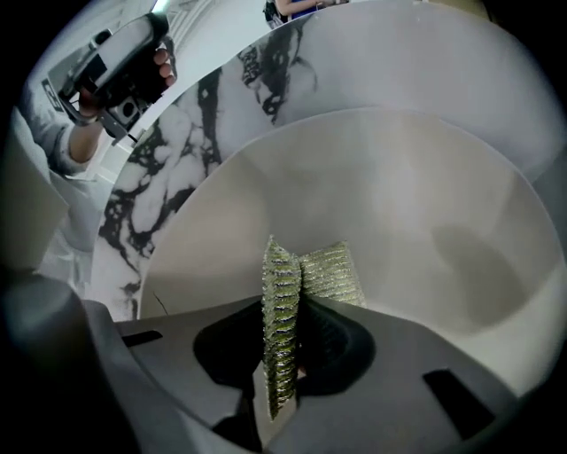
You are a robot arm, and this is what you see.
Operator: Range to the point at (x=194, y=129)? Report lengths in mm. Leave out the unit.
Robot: 74
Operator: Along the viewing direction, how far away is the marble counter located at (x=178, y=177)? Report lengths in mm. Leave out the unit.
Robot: 78
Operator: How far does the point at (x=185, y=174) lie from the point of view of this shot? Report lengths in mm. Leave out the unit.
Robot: 81
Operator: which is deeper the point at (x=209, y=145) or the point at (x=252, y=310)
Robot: point at (x=209, y=145)
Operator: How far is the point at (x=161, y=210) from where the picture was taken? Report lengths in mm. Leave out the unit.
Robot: 74
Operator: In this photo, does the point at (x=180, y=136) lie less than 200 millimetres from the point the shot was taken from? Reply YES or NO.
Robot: YES
